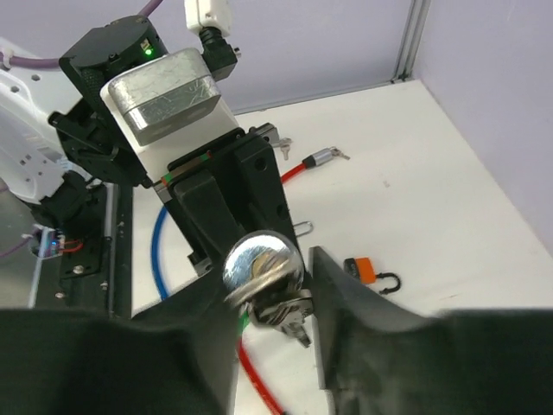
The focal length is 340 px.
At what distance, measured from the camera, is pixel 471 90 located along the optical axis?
0.657 metres

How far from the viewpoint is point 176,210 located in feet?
0.665

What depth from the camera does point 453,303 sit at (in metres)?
0.527

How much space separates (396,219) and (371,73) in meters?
0.446

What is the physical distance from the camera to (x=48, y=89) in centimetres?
27.8

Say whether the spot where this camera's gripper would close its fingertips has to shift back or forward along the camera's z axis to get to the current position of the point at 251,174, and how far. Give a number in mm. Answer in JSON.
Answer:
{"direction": "forward", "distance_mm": 38}

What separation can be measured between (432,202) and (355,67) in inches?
16.28

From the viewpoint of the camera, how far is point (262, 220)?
0.665 ft

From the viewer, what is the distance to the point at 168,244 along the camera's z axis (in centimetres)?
61.5

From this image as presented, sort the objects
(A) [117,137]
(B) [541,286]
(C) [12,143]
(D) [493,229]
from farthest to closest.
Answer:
1. (D) [493,229]
2. (B) [541,286]
3. (C) [12,143]
4. (A) [117,137]

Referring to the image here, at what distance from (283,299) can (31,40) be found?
30.39 inches

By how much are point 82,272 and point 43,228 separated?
0.150 metres

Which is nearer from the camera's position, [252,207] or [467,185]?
[252,207]

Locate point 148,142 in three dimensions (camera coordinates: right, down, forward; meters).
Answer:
(-0.066, -0.035, 0.169)

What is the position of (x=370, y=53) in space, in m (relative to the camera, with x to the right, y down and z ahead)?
(0.220, -0.384, 0.815)

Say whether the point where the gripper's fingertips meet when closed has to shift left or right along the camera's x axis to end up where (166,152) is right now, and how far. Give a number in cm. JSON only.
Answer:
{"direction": "left", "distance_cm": 6.0}

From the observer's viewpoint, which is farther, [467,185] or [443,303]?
[467,185]

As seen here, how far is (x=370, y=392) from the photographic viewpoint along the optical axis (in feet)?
0.211

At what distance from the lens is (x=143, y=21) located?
21.8cm

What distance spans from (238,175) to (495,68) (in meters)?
0.602

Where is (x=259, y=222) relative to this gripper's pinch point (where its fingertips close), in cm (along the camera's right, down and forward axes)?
(-1.1, -1.2, 5.5)

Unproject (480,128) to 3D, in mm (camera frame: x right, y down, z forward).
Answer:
(393, -162, 654)

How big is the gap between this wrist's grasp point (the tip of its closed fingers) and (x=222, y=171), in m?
0.067

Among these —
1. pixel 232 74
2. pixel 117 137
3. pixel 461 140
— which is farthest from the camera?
pixel 232 74

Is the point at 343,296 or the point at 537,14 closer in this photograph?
the point at 343,296

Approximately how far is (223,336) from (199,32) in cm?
13.7

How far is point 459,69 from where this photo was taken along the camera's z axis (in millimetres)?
677
